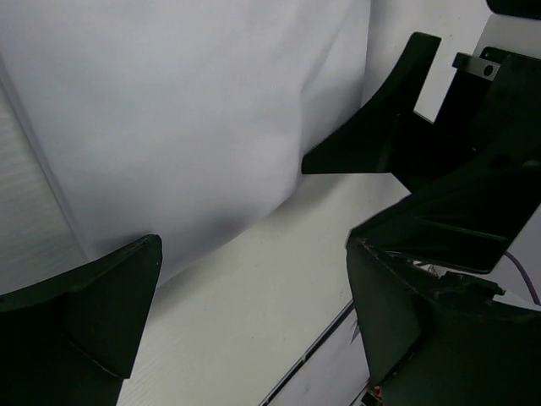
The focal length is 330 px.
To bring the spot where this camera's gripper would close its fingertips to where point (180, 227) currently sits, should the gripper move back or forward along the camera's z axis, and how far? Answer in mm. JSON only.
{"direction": "forward", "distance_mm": 33}

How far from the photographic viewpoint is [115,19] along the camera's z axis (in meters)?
0.12

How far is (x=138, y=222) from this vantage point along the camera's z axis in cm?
16.2

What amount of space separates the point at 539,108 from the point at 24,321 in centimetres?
20.0

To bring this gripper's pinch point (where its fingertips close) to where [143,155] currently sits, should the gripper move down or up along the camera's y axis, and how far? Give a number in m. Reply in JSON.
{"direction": "up", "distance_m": 0.040}

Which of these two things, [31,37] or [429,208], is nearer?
[31,37]

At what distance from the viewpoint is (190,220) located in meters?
0.19

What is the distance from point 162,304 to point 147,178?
0.08 meters

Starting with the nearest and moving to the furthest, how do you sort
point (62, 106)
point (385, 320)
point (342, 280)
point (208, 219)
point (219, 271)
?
point (385, 320) < point (62, 106) < point (208, 219) < point (219, 271) < point (342, 280)

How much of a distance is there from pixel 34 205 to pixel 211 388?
0.702ft

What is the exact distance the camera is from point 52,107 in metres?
0.12

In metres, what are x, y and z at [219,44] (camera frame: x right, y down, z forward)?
(-0.022, -0.078, 0.159)

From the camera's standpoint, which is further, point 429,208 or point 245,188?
point 245,188

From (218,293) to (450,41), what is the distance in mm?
379

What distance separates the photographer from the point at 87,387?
91mm

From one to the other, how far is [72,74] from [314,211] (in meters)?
0.21

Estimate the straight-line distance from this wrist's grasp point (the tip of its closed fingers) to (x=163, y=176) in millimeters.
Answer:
56

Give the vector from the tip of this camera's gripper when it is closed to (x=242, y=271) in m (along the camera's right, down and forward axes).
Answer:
(-0.011, 0.031, 0.094)

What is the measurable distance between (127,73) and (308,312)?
30.3cm

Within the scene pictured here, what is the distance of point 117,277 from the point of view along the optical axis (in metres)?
0.11

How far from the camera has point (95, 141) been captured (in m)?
0.14

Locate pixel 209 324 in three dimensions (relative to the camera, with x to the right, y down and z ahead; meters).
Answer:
(-0.039, 0.084, 0.237)

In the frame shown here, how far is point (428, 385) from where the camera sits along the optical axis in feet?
0.25

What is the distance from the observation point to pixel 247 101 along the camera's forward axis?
0.18 metres

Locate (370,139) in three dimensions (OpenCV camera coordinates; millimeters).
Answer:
(79, -49, 245)

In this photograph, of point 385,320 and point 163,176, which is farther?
point 163,176

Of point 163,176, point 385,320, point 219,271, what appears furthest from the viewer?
point 219,271
